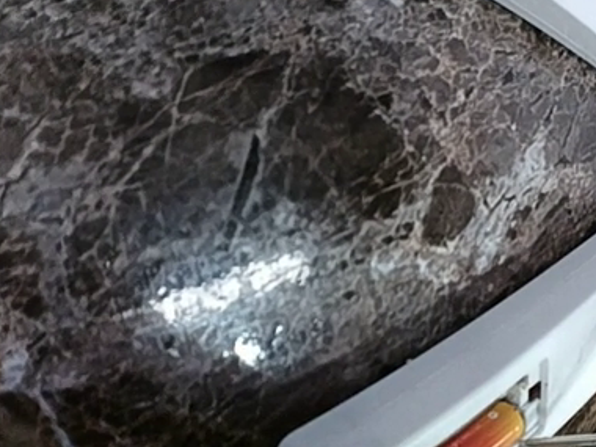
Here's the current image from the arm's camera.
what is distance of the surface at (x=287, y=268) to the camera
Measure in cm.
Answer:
about 9.5 cm
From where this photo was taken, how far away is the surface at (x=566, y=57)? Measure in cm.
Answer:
about 12.9 cm
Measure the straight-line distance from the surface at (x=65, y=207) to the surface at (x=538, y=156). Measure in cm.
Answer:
about 11.1 cm
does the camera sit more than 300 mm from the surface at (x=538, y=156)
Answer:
no
